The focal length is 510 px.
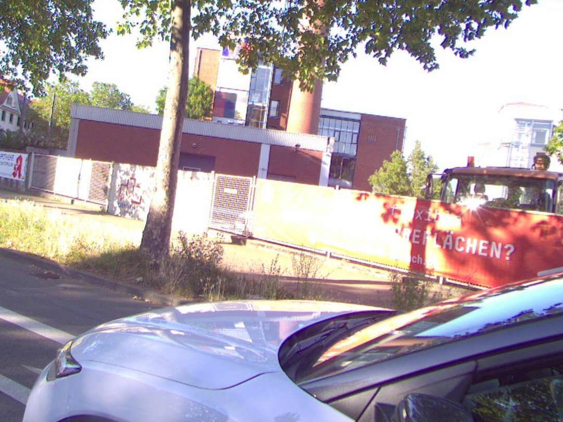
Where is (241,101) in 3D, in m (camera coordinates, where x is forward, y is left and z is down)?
(53.92, 4.35, -11.09)

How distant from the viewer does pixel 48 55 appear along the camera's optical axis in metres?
17.2

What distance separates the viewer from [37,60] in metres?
18.0

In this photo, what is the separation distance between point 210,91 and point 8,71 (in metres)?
34.9

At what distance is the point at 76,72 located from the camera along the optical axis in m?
17.1

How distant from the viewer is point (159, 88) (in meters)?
53.0

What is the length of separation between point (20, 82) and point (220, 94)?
36.2 metres

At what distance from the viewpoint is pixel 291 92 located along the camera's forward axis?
184ft

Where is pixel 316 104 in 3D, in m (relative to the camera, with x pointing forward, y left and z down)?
(55.59, -3.45, -10.86)

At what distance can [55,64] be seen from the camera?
19.5 m

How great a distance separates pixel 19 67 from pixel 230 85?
1427 inches

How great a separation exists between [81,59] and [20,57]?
3.60 metres

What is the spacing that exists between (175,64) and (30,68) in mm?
14571

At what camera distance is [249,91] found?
2129 inches

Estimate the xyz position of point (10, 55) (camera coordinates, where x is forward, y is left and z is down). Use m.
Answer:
(18.63, 10.65, -5.89)

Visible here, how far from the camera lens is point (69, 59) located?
18557 mm

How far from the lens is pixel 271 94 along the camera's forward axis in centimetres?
6302
